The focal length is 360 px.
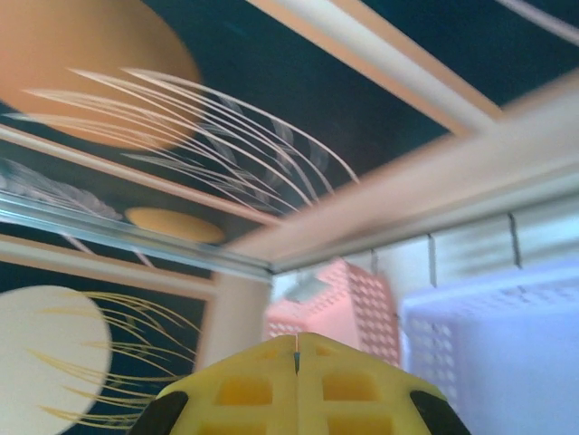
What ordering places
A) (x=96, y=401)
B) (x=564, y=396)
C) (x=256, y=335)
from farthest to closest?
(x=256, y=335), (x=96, y=401), (x=564, y=396)

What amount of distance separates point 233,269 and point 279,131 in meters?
0.52

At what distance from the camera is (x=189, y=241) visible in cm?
75.2

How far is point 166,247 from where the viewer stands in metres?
0.74

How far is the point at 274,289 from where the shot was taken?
76.7 centimetres

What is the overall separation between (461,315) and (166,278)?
57.3 cm

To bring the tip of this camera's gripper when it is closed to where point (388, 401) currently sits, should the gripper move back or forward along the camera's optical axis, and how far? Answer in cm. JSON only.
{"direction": "back", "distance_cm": 3.2}

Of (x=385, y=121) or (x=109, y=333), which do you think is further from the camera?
(x=109, y=333)

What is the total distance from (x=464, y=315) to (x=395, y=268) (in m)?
0.13

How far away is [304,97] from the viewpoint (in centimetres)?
30.5

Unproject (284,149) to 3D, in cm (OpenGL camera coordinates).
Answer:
(-0.5, 7.7, -38.4)

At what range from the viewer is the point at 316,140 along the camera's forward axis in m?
0.36

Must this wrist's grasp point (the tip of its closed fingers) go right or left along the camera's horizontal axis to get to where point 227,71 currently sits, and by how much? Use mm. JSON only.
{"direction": "left", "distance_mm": 52}

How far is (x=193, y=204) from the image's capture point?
1.830 ft

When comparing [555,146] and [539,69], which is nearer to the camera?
[539,69]

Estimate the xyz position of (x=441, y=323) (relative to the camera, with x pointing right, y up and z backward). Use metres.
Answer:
(0.159, -0.107, -0.373)

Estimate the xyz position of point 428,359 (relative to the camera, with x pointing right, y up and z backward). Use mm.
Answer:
(138, -136, -351)

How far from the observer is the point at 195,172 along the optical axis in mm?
458

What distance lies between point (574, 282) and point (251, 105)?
0.959 feet

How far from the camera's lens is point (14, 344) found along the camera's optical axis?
1.921ft

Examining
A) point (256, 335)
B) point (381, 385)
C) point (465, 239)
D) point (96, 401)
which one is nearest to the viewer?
point (381, 385)

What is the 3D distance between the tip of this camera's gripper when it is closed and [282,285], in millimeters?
658

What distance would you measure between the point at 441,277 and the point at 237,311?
50.1cm

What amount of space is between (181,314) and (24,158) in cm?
40.7

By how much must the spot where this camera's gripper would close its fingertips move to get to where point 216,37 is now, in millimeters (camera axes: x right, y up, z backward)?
(-54, 167, -163)

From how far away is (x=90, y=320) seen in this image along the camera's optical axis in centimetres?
65.1

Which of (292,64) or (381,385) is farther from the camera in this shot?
(292,64)
